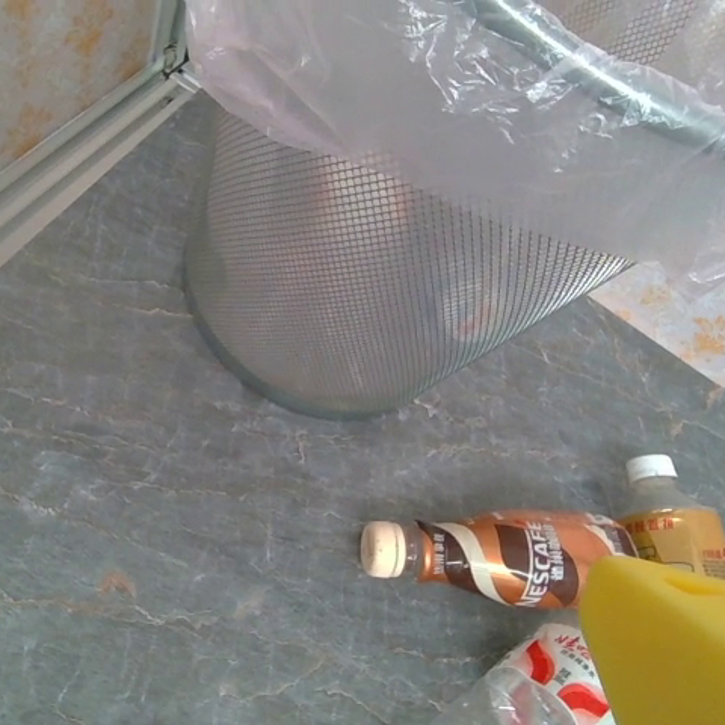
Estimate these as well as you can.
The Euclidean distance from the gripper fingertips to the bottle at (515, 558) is 0.294 m.
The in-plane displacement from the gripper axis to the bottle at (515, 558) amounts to 0.134 m to the right and 0.178 m down.
